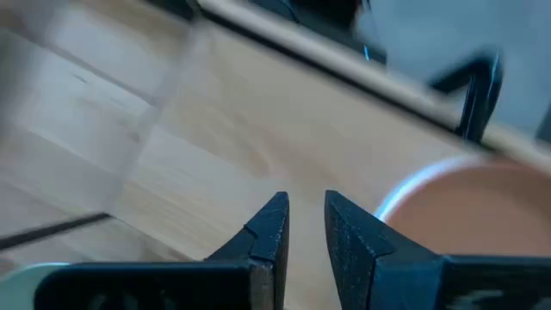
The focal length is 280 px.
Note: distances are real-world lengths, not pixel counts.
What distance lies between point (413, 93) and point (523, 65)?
1262mm

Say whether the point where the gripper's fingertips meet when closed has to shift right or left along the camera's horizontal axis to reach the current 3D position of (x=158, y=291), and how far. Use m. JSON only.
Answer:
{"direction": "left", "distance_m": 0.026}

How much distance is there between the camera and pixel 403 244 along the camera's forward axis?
0.065 m

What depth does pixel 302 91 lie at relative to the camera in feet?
0.822

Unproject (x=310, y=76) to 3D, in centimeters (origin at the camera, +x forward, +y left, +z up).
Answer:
(25.1, -2.6, 7.2)

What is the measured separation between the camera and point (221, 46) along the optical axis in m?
0.256

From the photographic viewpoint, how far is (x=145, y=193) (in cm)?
25.4

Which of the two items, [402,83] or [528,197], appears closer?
[528,197]

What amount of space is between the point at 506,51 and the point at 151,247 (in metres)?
1.467

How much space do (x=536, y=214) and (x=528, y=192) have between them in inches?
1.00

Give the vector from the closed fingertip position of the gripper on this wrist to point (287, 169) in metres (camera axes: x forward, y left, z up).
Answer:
(0.139, 0.005, 0.007)

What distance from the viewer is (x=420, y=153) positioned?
0.243m

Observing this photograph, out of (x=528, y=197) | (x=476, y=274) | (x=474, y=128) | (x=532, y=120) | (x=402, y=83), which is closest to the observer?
(x=476, y=274)

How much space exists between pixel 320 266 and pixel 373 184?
8.5 cm

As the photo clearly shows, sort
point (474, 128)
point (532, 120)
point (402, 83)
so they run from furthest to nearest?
point (532, 120) → point (402, 83) → point (474, 128)

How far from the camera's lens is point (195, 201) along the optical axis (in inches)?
9.90

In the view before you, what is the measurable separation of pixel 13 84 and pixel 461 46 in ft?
4.585

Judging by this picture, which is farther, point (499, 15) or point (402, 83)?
point (499, 15)

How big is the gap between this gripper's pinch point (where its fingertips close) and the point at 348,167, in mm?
145

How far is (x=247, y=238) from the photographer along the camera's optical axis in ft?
0.220

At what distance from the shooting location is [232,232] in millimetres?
249

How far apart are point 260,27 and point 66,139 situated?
24.6 centimetres

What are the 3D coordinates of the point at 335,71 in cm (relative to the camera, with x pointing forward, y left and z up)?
(27.3, -5.3, 8.3)

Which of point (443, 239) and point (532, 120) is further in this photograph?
point (532, 120)

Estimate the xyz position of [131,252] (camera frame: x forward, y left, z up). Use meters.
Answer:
(0.299, 0.162, -0.104)

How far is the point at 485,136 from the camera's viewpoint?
26.9 cm

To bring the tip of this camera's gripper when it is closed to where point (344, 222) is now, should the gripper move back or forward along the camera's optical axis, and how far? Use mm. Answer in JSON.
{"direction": "back", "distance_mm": 31}
